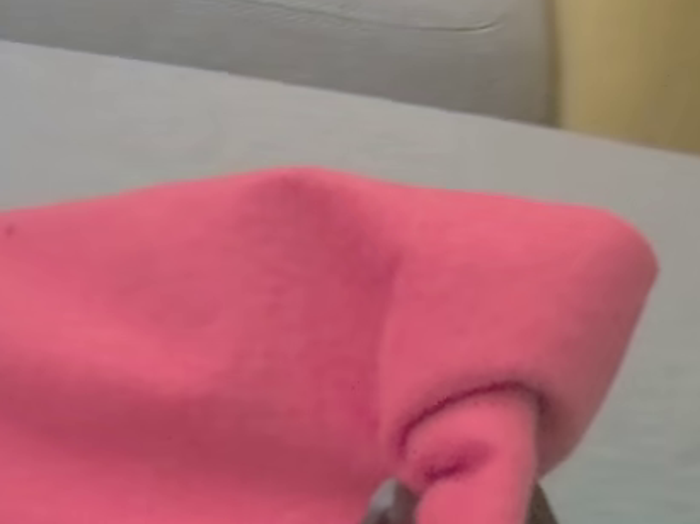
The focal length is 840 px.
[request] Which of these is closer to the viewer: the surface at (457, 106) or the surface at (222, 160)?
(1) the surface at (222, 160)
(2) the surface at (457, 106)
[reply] (1)
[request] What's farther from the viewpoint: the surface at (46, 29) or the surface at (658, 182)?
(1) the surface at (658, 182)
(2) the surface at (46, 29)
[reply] (2)
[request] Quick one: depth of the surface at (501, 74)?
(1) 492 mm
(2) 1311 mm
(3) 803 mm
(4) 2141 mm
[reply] (1)
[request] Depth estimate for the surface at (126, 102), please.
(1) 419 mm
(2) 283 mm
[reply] (2)
